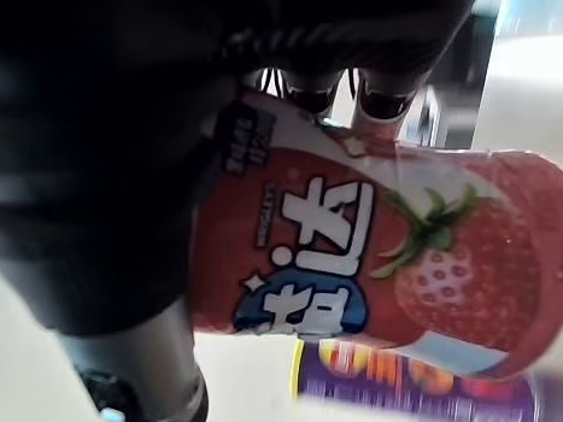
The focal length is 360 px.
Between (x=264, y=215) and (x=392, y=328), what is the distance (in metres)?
0.047

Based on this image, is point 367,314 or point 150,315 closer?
point 150,315

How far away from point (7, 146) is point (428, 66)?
3.42 inches

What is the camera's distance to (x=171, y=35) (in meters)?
0.047

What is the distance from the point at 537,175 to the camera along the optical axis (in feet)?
0.335

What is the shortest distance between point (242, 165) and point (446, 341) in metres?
0.072

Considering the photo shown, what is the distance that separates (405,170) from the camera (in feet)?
0.314

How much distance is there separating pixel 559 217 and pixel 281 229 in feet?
0.235

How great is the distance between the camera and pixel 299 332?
3.68 inches

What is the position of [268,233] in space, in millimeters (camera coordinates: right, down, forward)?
(-3, 5, 85)

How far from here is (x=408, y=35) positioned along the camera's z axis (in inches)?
2.77

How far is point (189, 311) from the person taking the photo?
80 mm

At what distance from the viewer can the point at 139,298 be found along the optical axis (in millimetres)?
62

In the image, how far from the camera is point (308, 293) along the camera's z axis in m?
0.090

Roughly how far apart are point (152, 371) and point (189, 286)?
22 mm

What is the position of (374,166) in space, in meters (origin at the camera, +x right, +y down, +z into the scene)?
(0.022, -0.010, 0.094)

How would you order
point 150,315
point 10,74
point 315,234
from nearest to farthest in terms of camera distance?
1. point 10,74
2. point 150,315
3. point 315,234

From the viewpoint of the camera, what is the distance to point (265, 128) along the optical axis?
0.293ft

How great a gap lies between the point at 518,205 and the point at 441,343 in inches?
1.59

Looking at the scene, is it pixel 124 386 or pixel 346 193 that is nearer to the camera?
pixel 124 386

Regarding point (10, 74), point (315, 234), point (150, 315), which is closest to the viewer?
point (10, 74)

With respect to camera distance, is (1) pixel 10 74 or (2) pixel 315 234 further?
(2) pixel 315 234

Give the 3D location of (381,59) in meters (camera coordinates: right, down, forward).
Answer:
(0.020, -0.030, 0.079)
